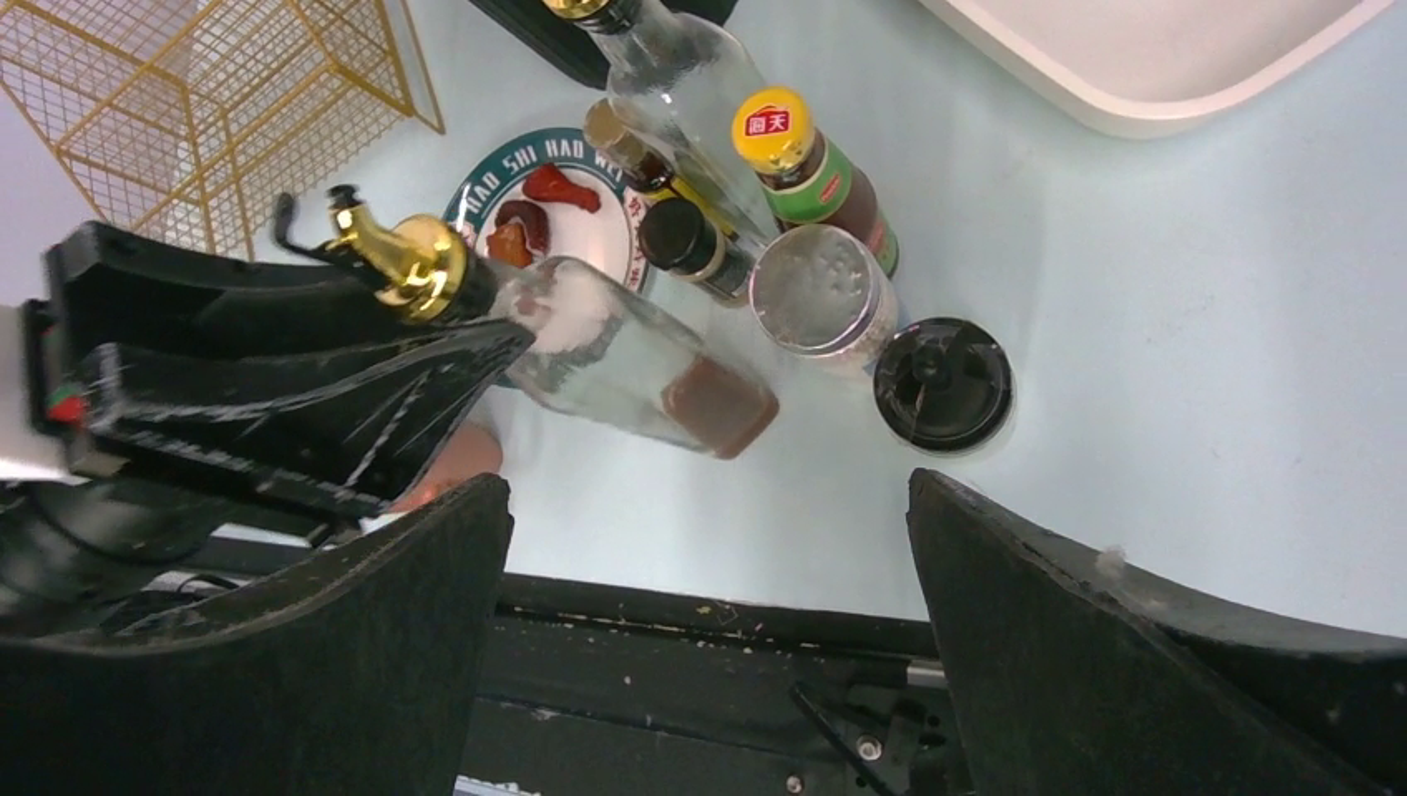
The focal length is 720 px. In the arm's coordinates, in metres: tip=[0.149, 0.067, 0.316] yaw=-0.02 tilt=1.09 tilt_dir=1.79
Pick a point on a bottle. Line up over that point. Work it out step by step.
Bottle: at (681, 78)
Where the gripper would land: (916, 502)
Gap right in the image: about -0.057 m
Gap up in the image: about 0.167 m
Image right, in the arm's axes = (cos(yaw), sin(yaw)) = (cos(-0.02), sin(-0.02)) = (1.000, -0.020)
Image up, in the arm's axes = (-sin(yaw), cos(yaw)) = (0.020, 1.000)
Move = gap right * image right + gap up * image up = -0.057 * (1.000, -0.020) + 0.167 * (0.020, 1.000) = (-0.054, 0.168) m
Goal = tip + move = (0.149, 0.067) + (-0.054, 0.168) = (0.095, 0.235) m
Length of the move = sqrt((-0.054)^2 + 0.168^2) = 0.176 m
Lined up before moving (within 0.02 m)? 0.176 >= 0.02, so no
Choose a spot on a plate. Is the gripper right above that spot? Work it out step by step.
Plate: at (593, 236)
Where the gripper would land: (916, 502)
Gap right in the image: about -0.224 m
Gap up in the image: about 0.197 m
Image right, in the arm's axes = (cos(yaw), sin(yaw)) = (cos(-0.02), sin(-0.02)) = (1.000, -0.020)
Image up, in the arm's axes = (-sin(yaw), cos(yaw)) = (0.020, 1.000)
Move = gap right * image right + gap up * image up = -0.224 * (1.000, -0.020) + 0.197 * (0.020, 1.000) = (-0.220, 0.201) m
Goal = tip + move = (0.149, 0.067) + (-0.220, 0.201) = (-0.071, 0.268) m
Length of the move = sqrt((-0.220)^2 + 0.201^2) = 0.298 m
Lined up (within 0.02 m)? 0.298 >= 0.02, so no
